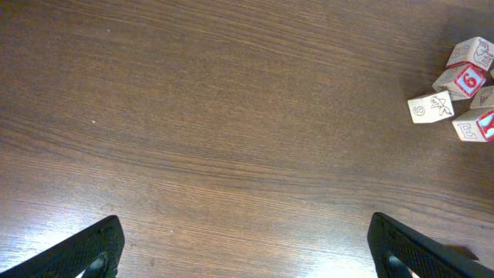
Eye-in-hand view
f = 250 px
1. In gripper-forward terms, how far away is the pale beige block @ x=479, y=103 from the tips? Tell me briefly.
About 23.1 centimeters along the axis.
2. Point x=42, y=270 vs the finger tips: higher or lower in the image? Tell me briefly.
In the image, point x=42, y=270 appears lower than the finger tips.
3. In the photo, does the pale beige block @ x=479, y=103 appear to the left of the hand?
No.
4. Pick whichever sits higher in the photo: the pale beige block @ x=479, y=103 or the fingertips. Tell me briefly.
In the photo, the pale beige block @ x=479, y=103 appears higher than the fingertips.
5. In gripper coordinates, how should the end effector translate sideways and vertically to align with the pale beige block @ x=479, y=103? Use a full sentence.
It's 29.2 centimeters right and 2.4 centimeters down in the gripper's frame.
